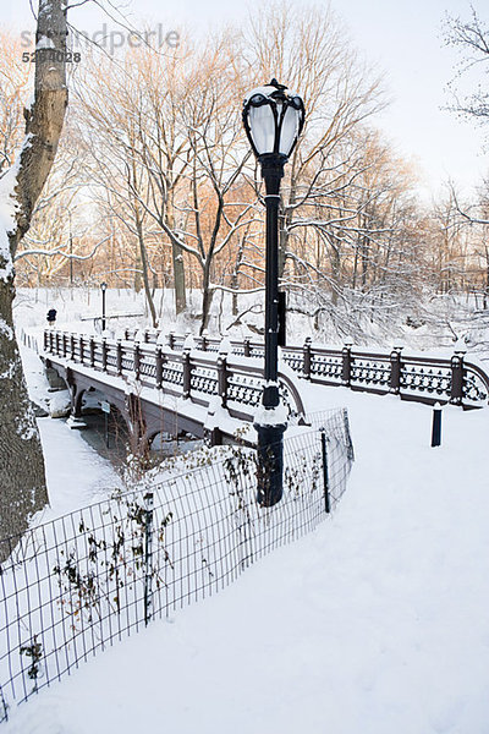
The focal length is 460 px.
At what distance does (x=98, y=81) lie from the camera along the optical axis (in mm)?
19922

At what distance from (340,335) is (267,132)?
13.4m

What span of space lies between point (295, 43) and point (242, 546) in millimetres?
22548

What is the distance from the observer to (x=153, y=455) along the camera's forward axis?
1552cm

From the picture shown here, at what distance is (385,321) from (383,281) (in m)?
2.03

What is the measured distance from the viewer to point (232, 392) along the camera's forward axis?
10.7 metres

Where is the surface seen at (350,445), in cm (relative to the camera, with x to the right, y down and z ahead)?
(160, 119, 698)

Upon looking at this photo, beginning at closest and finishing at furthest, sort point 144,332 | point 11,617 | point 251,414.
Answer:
1. point 11,617
2. point 251,414
3. point 144,332

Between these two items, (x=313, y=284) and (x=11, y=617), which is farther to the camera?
(x=313, y=284)

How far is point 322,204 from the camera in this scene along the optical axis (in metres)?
19.0

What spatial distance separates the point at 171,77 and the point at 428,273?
13.7 m

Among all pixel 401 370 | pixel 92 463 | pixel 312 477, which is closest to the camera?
pixel 312 477

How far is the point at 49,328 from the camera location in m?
30.9

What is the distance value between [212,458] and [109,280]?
169ft

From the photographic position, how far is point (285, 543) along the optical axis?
4613 millimetres

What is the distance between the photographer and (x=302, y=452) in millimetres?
6797

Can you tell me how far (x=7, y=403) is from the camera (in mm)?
6352

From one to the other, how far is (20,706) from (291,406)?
775 centimetres

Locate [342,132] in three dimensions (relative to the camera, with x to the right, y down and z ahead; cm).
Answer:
(435, -1034, 2039)

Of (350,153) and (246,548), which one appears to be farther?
(350,153)

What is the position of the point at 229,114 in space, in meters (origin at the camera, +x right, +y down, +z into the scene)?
(-0.67, -11.02, 20.16)

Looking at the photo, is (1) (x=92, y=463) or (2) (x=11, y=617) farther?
(1) (x=92, y=463)

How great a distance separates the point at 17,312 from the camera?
136 ft
